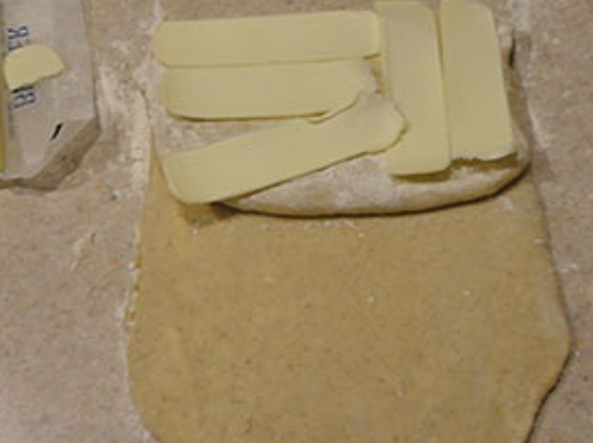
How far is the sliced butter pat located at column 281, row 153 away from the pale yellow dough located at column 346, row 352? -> Approximately 10.7 cm.
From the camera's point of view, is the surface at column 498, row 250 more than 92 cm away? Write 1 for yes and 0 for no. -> 0
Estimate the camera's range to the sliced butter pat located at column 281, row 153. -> Approximately 52.0 cm.
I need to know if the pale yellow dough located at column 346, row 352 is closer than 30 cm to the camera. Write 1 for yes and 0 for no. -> 0
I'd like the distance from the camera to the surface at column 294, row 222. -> Approximately 53.0 cm.
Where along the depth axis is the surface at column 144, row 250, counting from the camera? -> Approximately 53.8 cm.
